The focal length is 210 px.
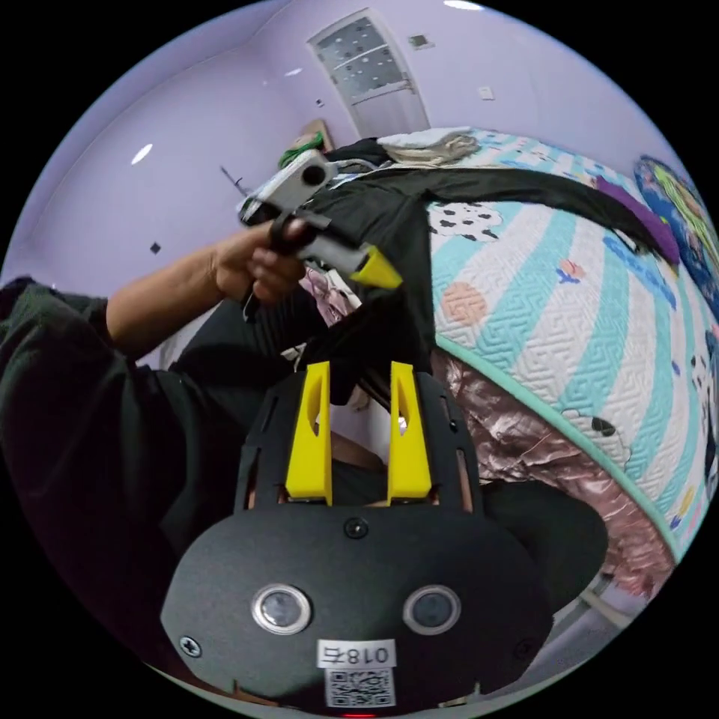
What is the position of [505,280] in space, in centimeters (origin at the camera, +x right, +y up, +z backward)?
(21.4, 12.7, -25.7)

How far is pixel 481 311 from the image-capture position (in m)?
0.266

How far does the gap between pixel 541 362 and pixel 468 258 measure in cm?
19.9

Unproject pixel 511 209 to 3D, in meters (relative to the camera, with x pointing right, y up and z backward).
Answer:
(0.347, 0.364, -0.333)

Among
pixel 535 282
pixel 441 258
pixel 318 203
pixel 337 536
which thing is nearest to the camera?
pixel 337 536

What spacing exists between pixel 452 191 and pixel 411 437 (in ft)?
2.052

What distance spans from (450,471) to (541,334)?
26.7 centimetres

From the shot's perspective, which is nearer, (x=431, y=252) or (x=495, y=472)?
(x=431, y=252)

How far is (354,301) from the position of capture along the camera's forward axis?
405mm

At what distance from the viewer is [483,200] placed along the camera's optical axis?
0.374 metres

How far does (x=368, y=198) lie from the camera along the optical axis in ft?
1.501

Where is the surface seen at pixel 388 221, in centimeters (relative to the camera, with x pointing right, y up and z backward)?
(5.7, 31.6, -39.7)

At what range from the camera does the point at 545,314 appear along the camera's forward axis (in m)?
0.217

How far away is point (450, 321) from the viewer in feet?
0.970

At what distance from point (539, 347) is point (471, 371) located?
0.106m

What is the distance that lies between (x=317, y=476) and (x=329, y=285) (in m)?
0.450

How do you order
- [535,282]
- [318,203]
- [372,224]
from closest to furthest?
[535,282] → [372,224] → [318,203]

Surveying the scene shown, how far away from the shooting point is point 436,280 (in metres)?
0.309

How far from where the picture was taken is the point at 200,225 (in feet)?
5.649

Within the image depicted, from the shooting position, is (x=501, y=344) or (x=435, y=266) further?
(x=435, y=266)

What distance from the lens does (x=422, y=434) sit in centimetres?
7.7

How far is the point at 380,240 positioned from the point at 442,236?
0.403ft

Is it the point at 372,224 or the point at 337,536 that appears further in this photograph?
the point at 372,224
